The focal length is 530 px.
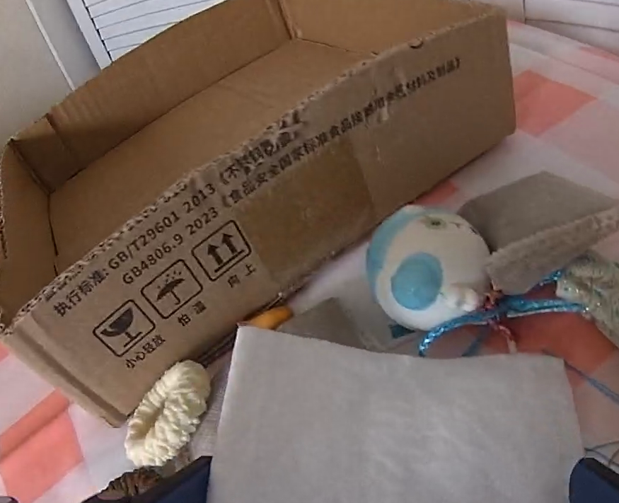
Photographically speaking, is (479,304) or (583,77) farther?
(583,77)

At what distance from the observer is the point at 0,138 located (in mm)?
843

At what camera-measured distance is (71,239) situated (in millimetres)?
317

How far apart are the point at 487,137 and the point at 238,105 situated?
0.619 feet

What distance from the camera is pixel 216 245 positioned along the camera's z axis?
0.660ft

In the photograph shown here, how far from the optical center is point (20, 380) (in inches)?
10.54

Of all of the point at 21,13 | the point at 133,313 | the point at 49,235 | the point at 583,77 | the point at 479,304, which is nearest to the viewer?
the point at 479,304

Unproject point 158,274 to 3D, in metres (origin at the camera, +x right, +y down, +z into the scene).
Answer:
(-0.057, 0.007, 0.192)

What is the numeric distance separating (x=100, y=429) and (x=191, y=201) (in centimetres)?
11.8

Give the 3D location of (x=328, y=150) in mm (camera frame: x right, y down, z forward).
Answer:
(7, -40, 207)

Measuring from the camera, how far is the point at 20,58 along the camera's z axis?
32.53 inches

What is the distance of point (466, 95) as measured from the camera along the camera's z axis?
23.0 cm

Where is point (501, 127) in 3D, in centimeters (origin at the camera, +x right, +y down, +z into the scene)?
(9.6, -6.7, 25.6)

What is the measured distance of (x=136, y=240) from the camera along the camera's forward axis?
180 millimetres

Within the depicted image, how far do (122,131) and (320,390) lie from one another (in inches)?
12.49

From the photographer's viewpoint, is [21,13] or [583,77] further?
[21,13]

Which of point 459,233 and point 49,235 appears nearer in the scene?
point 459,233

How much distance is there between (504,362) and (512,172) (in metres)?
0.119

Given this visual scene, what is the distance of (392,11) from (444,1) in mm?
54

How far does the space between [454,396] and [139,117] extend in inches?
13.46

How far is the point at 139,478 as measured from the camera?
181 millimetres

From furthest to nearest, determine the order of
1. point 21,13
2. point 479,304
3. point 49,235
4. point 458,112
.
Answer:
point 21,13 > point 49,235 > point 458,112 > point 479,304

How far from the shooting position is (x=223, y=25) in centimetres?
39.7
